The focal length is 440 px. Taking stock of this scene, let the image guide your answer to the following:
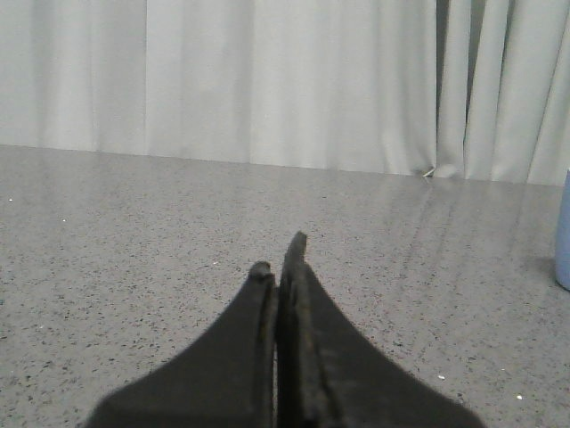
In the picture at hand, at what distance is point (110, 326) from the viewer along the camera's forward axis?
290 mm

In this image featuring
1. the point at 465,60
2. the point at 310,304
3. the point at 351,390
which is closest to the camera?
the point at 351,390

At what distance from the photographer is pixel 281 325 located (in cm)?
10.5

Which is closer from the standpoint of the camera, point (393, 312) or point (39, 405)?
point (39, 405)

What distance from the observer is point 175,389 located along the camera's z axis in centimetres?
6.1

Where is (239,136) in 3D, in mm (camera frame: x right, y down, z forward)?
(-84, -103, 785)

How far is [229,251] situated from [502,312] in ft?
0.788

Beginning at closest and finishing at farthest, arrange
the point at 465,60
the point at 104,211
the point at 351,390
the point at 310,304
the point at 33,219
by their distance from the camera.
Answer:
the point at 351,390
the point at 310,304
the point at 33,219
the point at 104,211
the point at 465,60

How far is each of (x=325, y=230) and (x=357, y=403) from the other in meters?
0.440

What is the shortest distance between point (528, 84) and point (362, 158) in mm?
312

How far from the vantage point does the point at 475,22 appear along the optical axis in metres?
0.747

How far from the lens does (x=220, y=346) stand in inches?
2.97

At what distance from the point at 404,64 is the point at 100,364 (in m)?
0.662

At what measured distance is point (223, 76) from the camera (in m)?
0.751

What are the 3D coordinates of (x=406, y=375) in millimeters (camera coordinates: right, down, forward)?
(19, 29, 70)

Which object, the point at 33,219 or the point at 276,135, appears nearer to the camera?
the point at 33,219

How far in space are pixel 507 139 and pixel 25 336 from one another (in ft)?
2.601

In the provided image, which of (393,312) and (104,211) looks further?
(104,211)

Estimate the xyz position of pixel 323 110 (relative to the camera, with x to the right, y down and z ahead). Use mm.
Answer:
(67, -149, 772)

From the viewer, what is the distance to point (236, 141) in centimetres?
78.7

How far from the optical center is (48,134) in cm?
77.5

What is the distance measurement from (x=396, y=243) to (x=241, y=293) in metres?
0.395

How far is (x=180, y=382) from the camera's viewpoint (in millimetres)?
63
